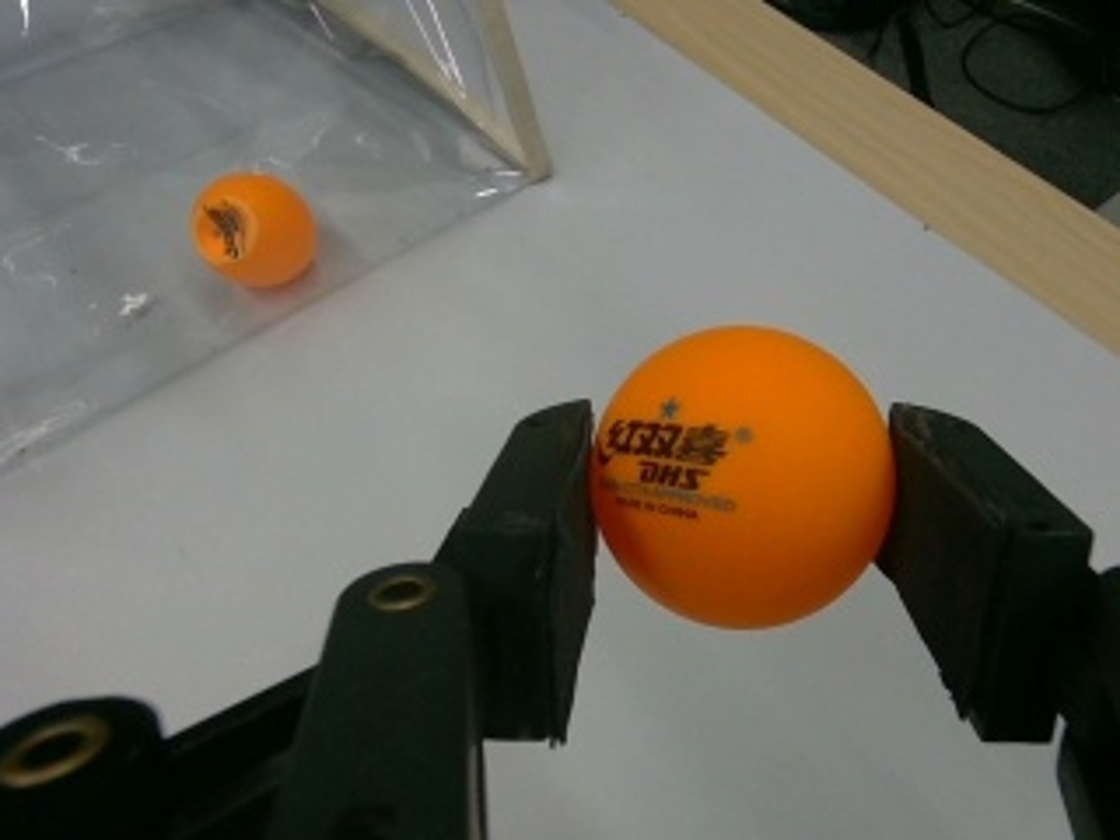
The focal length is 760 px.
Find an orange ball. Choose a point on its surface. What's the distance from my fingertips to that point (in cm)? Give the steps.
Where the fingertips would meet: at (737, 463), depth ~ 11.2 cm
Orange ball: at (743, 463), depth ~ 8.3 cm
Forward = object depth - fingertip depth = 8.3 - 11.2 = -2.9 cm
Right of the fingertips ~ -0.2 cm
Down from the fingertips ~ -0.2 cm
Distance = sqrt(forward**2 + right**2 + down**2) = sqrt((-2.9)**2 + (-0.2)**2 + (-0.2)**2) = 2.9 cm
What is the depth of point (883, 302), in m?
0.304
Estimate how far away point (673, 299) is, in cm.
29.7
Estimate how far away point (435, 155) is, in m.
0.331
